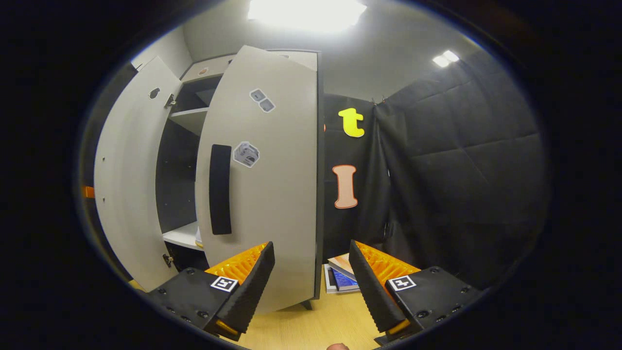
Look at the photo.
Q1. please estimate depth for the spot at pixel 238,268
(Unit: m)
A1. about 0.087 meters

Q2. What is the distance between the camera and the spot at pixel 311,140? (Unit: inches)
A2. about 14.5 inches

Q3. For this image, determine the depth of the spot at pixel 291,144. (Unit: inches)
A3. about 13.6 inches

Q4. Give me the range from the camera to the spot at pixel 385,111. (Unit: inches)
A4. about 39.4 inches

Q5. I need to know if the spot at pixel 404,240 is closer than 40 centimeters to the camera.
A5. no

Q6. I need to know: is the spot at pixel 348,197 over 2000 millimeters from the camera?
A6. no

